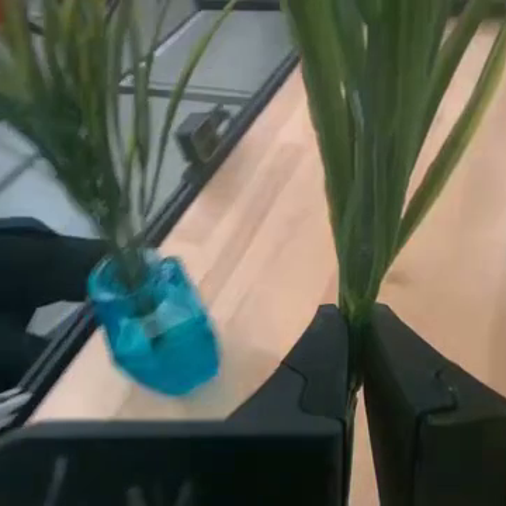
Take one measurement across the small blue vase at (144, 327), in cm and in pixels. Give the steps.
Physical size ≈ 6.4 cm
Opposite edges: (108, 341), (201, 305)
Size in pixels = √((201 − 108)² + (341 − 305)²) = 100 px
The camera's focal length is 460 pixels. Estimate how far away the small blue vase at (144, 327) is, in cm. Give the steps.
Depth = focal length × physical size ÷ size in pixels = 460 × 6.4 ÷ 100 = 29.4 cm
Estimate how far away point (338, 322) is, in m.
0.091
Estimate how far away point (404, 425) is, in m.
0.064
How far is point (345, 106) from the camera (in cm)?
8.4
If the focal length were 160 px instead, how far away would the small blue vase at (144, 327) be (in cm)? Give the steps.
Depth = focal length × physical size ÷ size in pixels = 160 × 6.4 ÷ 100 = 10.2 cm
